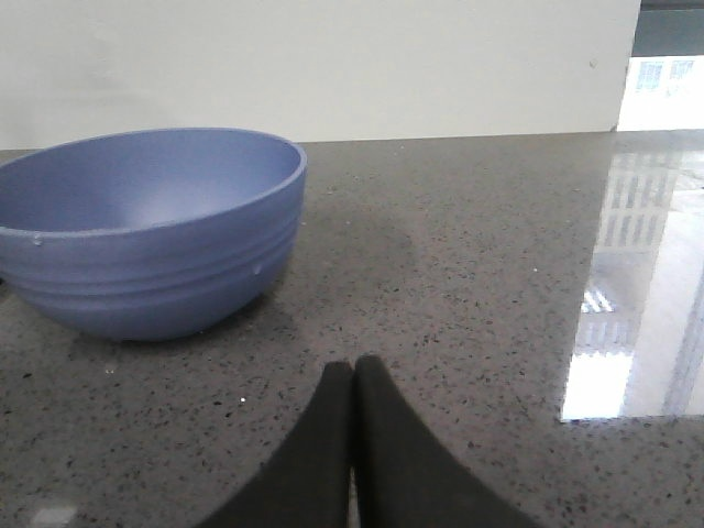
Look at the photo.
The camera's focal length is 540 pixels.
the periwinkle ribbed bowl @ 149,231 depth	18.9 centimetres
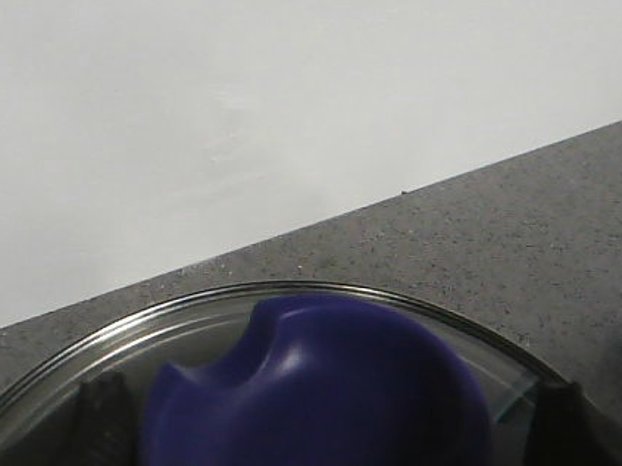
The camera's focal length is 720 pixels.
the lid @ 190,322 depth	20.7 centimetres
